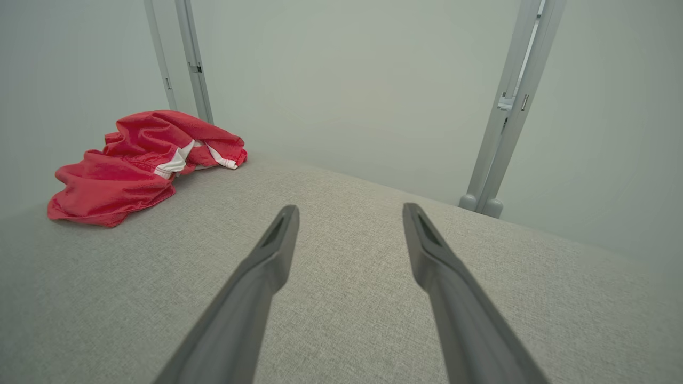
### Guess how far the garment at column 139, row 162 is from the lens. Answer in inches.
Looks like 14.4 inches.

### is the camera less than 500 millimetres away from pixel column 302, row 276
yes

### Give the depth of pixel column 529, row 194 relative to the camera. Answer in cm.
Depth: 61.7 centimetres.

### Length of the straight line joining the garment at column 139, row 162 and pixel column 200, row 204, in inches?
Roughly 4.3 inches.

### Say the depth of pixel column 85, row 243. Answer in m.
Looks like 0.292 metres.

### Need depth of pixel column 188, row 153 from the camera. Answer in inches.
Pixel column 188, row 153 sits about 16.6 inches away.

